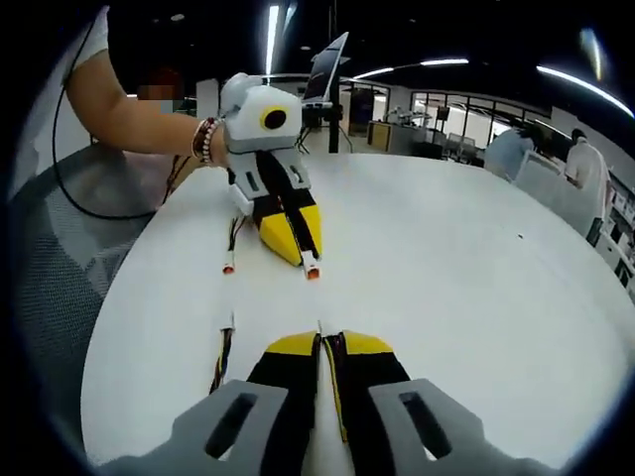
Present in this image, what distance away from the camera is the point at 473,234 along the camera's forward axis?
0.247 m

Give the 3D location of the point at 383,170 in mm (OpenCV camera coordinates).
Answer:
(141, -171, 471)

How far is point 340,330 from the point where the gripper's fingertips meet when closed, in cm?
0.9

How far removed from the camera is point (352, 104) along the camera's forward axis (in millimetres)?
4937

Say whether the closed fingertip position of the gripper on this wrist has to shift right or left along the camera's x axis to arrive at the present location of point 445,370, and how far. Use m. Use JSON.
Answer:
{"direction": "right", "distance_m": 0.069}

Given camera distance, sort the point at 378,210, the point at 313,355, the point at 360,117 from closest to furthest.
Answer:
the point at 313,355 < the point at 378,210 < the point at 360,117

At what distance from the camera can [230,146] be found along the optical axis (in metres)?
0.180

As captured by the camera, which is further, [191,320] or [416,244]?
[416,244]

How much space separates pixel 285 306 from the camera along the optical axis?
15.0 cm

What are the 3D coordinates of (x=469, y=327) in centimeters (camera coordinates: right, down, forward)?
(11.7, 7.0, 12.9)

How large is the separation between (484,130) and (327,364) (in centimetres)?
639.1

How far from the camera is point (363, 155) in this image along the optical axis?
0.604m

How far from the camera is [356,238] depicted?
0.227 meters

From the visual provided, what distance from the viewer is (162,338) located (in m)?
0.109

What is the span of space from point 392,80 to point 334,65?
6322mm

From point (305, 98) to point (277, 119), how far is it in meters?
0.686

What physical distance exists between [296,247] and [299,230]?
24 mm

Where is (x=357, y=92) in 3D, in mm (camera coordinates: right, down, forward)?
(920, -4176, 4773)

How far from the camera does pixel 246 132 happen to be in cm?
17.2

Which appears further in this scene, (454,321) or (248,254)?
(248,254)

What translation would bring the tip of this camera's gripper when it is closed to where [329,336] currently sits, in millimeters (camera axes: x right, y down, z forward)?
(-8, 8, 1)

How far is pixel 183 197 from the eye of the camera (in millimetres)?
319

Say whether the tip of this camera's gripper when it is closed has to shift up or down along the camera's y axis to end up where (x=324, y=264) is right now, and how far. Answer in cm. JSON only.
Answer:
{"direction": "up", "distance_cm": 3.4}

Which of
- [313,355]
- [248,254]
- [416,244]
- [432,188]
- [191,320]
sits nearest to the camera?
[313,355]

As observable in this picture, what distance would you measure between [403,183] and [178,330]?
42.7 centimetres

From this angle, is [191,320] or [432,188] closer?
[191,320]

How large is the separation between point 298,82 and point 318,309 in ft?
21.963
